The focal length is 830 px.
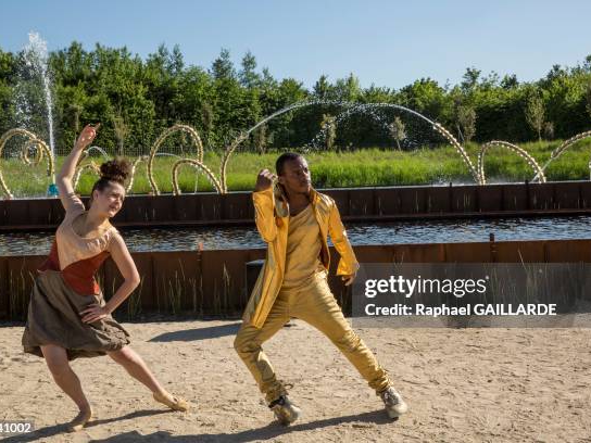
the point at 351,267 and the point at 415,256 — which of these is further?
the point at 415,256

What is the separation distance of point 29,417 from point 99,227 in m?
1.26

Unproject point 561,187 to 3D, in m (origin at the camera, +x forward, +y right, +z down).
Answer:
(18.84, 6.01, -0.77)

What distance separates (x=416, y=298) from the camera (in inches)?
319

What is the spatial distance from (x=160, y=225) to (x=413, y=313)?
1144 cm

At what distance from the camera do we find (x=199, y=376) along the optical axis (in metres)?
5.65

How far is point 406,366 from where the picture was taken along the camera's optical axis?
19.0ft

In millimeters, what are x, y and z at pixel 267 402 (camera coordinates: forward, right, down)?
(4499, -150, 980)

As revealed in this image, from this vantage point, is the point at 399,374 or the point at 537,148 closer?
the point at 399,374

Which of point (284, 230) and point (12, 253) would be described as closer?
point (284, 230)

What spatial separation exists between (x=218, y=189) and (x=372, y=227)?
375cm

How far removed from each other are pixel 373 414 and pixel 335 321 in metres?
0.63

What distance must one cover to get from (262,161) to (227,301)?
24107 millimetres

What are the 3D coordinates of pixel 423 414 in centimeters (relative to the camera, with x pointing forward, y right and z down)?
(465, 71, 108)

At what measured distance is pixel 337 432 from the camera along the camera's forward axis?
14.4 feet

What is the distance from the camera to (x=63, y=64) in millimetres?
53130

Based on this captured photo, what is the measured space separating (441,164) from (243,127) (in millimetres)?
22210

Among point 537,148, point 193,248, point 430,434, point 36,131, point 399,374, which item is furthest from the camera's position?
point 36,131

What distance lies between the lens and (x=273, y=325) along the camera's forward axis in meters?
4.48

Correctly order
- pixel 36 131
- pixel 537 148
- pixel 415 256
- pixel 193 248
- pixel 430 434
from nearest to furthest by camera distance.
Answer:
pixel 430 434 → pixel 415 256 → pixel 193 248 → pixel 537 148 → pixel 36 131

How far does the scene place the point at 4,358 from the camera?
621 centimetres

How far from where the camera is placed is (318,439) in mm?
4297

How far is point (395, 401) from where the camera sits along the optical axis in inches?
180
